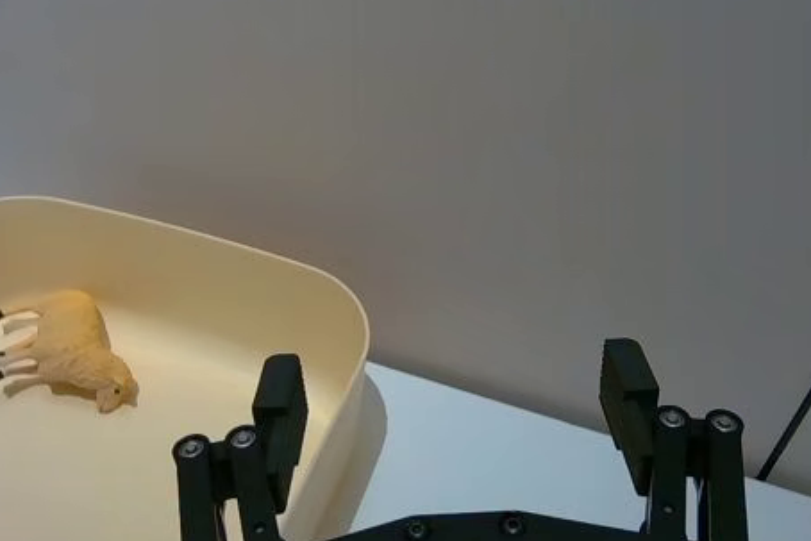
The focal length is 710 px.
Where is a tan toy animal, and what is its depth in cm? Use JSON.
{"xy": [70, 352], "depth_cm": 35.8}
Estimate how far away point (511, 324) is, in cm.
36.6
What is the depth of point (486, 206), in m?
0.326
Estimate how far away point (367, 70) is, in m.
0.301
